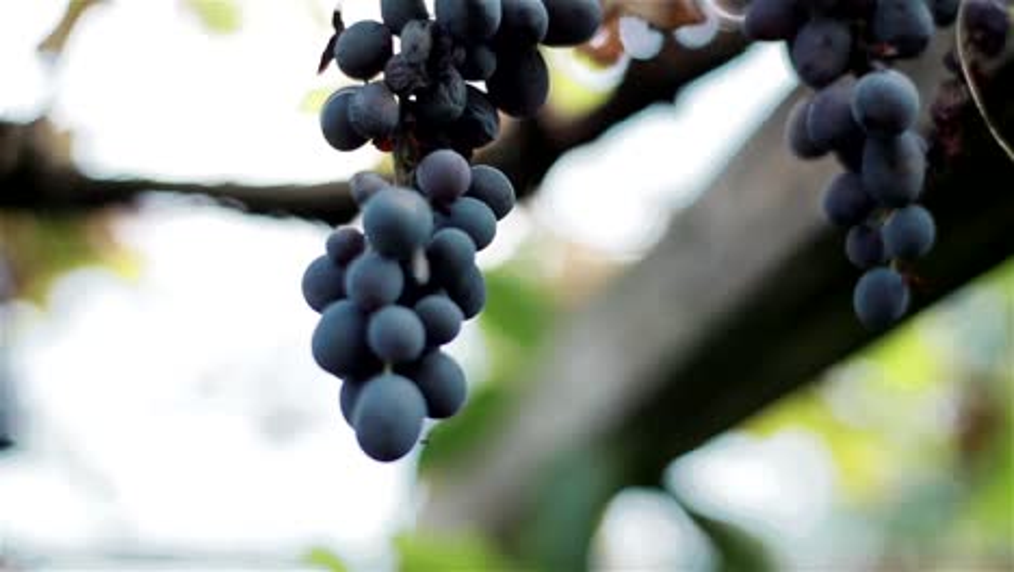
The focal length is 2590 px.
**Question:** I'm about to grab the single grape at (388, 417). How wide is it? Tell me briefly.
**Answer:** Somewhere near 13 mm.

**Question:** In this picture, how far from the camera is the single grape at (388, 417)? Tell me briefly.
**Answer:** About 513 mm from the camera.

